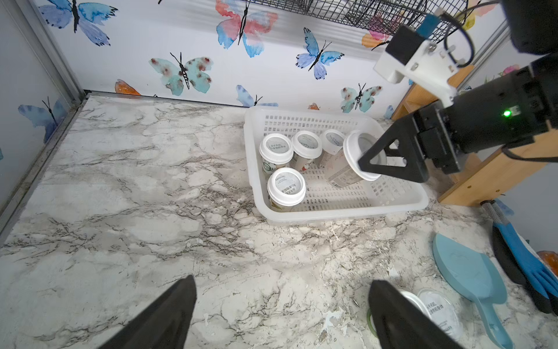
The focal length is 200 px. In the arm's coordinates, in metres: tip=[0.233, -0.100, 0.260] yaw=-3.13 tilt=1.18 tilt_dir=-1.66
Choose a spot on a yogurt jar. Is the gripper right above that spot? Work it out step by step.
Yogurt jar: at (285, 183)
Spot straight below the gripper: (242, 332)
Error right in the image ≈ 0.046 m
Error up in the image ≈ 0.193 m
Image right, in the arm's axes = (cos(yaw), sin(yaw)) = (cos(-3.13), sin(-3.13)) = (-1.000, -0.012)
Image up, in the arm's axes = (-sin(yaw), cos(yaw)) = (0.012, -1.000)
Move = error right × image right + error up × image up = 0.046 × (-1.000, -0.012) + 0.193 × (0.012, -1.000) = (-0.044, -0.194) m
Goal = tip + move = (0.233, -0.100) + (-0.044, -0.194) = (0.189, -0.294) m
Distance to move = √((-0.044)² + (-0.194)²) = 0.199 m
Lined up (within 0.02 m)? 0.199 ≥ 0.02, so no
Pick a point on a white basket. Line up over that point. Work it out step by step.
White basket: at (386, 195)
Spot straight below the gripper: (242, 332)
Error right in the image ≈ 0.286 m
Error up in the image ≈ 0.229 m
Image right, in the arm's axes = (cos(yaw), sin(yaw)) = (cos(-3.13), sin(-3.13)) = (-1.000, -0.012)
Image up, in the arm's axes = (-sin(yaw), cos(yaw)) = (0.012, -1.000)
Move = error right × image right + error up × image up = 0.286 × (-1.000, -0.012) + 0.229 × (0.012, -1.000) = (-0.283, -0.232) m
Goal = tip + move = (0.233, -0.100) + (-0.283, -0.232) = (-0.050, -0.332) m
Distance to move = √((-0.283)² + (-0.232)²) = 0.366 m
Lined up to begin with (within 0.02 m)? 0.366 ≥ 0.02, so no
